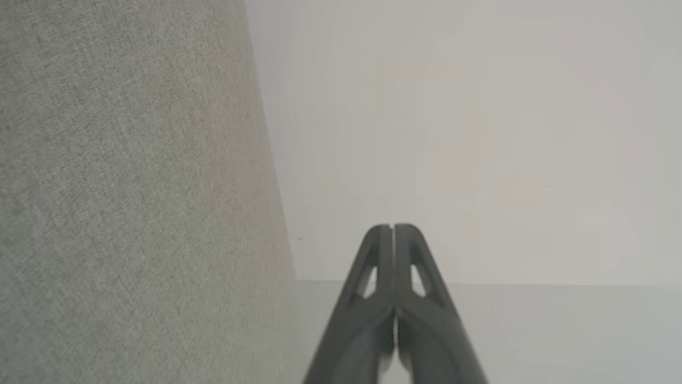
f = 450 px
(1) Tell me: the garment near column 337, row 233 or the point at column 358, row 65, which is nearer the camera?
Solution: garment not visible
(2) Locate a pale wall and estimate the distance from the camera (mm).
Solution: column 547, row 74, 531 millimetres
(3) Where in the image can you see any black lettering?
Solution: not in the image
